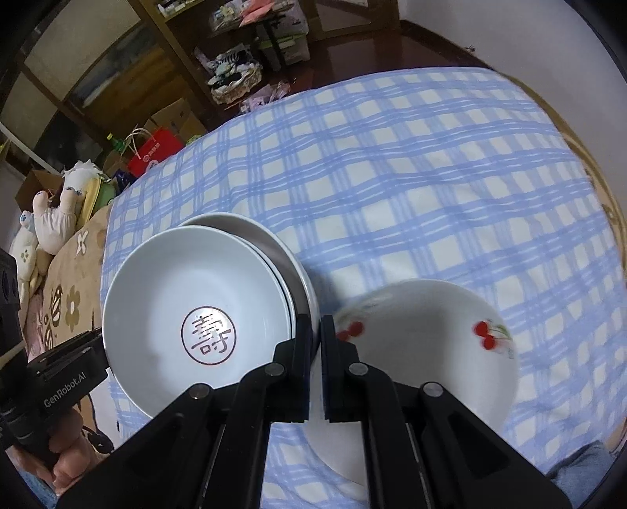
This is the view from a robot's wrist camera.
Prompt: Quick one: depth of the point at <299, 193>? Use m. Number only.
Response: 0.271

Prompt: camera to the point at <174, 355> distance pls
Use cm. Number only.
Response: 14.2

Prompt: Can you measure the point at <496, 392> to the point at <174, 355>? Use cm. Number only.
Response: 26.3

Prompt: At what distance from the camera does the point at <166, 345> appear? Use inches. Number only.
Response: 5.6

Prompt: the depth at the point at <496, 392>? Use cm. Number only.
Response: 13.8

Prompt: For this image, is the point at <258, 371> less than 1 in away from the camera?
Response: No

